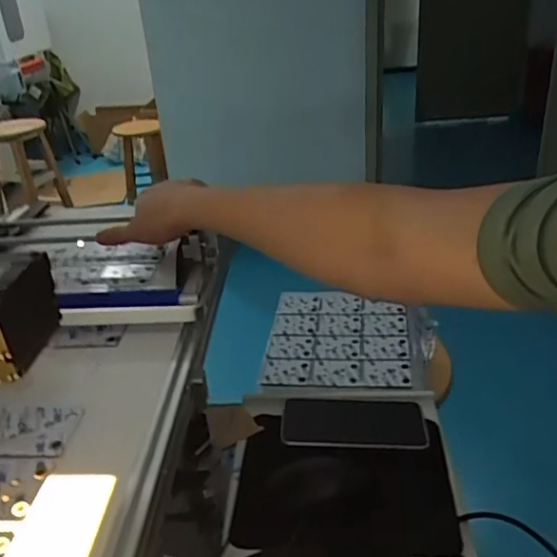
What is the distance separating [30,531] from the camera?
38.6cm

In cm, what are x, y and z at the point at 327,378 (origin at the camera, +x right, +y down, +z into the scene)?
(6.9, 14.1, 81.5)

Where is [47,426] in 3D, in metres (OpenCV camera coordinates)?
(-0.191, 0.122, 0.478)

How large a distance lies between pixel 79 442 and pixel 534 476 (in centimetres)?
64.1

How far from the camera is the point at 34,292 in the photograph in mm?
456

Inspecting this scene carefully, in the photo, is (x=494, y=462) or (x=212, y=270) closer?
(x=212, y=270)

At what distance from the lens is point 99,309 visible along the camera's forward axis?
58.6 cm

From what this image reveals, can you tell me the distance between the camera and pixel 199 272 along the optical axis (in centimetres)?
71.4

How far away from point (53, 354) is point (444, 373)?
1.692 ft

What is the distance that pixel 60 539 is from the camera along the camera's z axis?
381mm

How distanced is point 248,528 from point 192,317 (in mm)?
208

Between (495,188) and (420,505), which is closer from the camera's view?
(495,188)

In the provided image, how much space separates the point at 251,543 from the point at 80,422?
0.633ft

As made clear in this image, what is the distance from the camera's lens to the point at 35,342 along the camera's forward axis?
0.472 m

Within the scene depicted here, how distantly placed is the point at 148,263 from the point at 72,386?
9.95 inches

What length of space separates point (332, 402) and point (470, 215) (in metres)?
0.372

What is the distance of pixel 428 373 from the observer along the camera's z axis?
80.0 centimetres

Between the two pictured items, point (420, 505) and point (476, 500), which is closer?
point (420, 505)

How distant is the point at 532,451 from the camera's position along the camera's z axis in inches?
31.96

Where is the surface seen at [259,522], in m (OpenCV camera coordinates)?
(-0.017, 0.230, 0.544)

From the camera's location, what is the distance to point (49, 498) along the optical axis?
16.19 inches

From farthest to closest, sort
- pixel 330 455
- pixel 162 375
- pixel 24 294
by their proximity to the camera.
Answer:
pixel 330 455, pixel 162 375, pixel 24 294

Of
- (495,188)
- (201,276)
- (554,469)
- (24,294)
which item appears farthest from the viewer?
(554,469)
